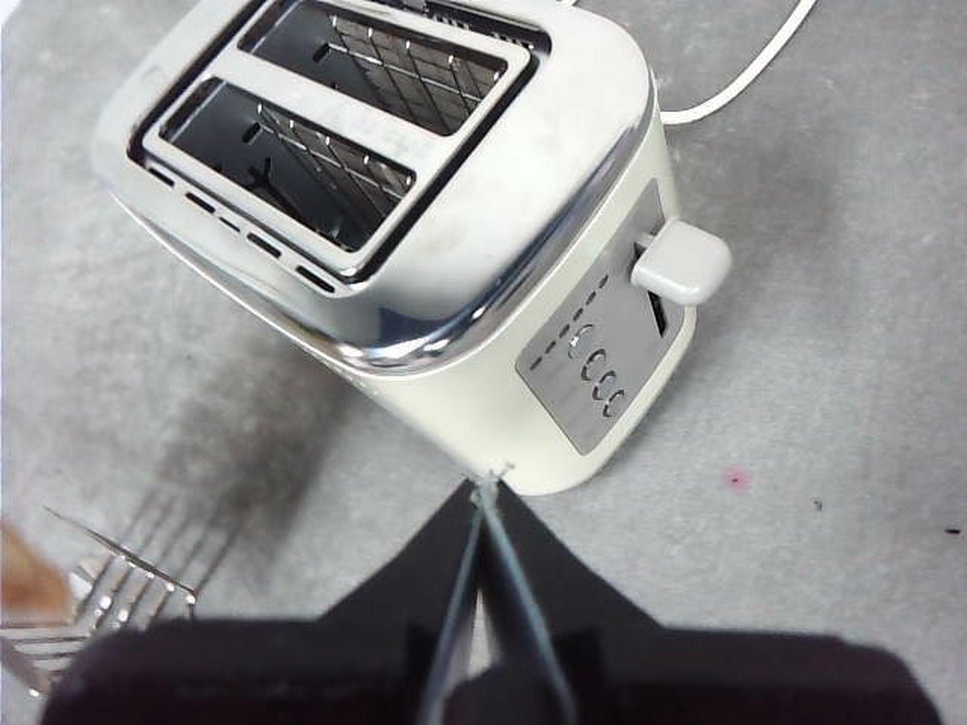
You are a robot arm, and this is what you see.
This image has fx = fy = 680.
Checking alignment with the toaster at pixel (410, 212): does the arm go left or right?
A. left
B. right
A. left
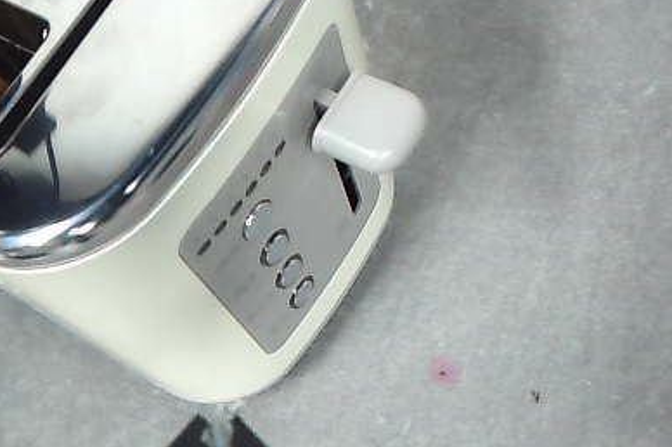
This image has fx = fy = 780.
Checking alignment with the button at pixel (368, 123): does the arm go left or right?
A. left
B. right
B. right
